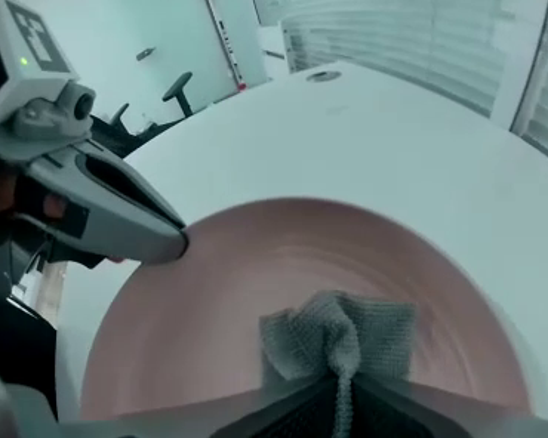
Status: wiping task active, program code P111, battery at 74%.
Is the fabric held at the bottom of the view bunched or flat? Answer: Bunched
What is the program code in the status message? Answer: The program code is P111.
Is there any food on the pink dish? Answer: No, there is no food on it.
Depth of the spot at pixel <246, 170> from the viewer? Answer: 264 mm
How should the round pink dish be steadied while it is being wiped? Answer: Hold it gently by the rim.
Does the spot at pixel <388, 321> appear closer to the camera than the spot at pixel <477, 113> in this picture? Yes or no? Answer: Yes
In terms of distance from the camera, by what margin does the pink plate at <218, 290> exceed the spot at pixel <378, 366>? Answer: 69 mm
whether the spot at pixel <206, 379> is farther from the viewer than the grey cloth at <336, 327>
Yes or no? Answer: Yes
